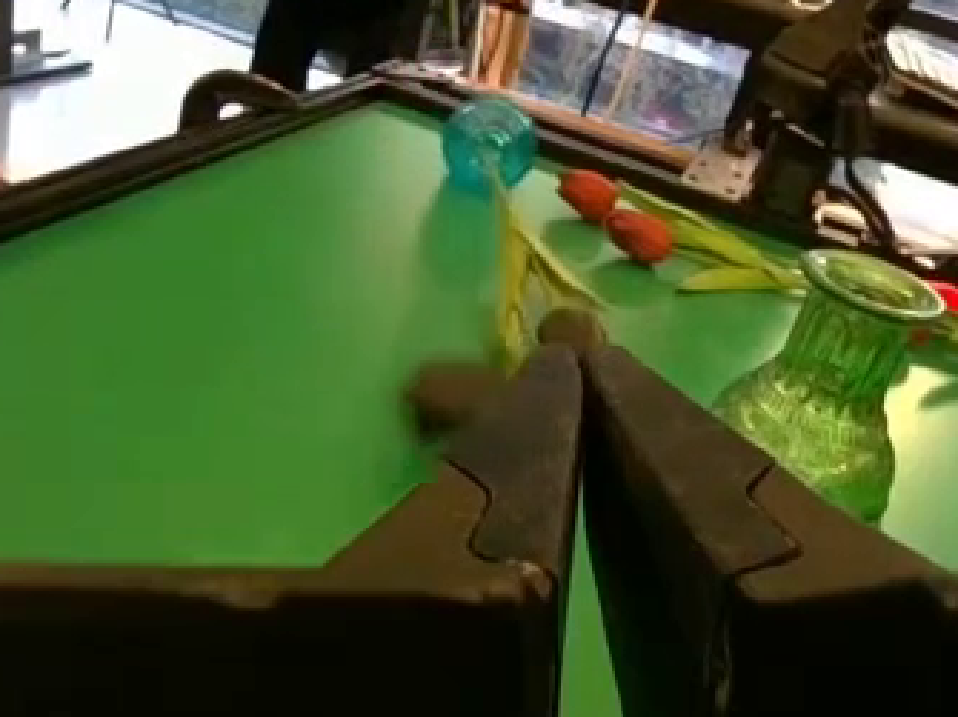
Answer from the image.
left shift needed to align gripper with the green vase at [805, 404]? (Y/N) N.
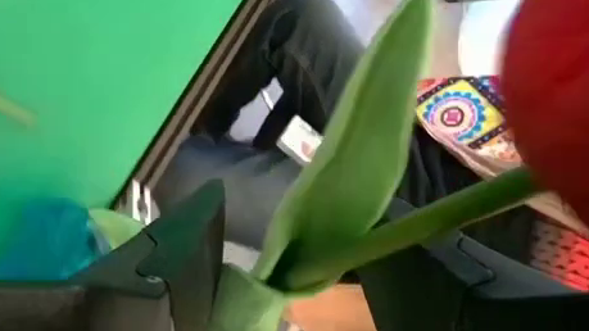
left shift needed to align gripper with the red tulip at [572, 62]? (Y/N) N.
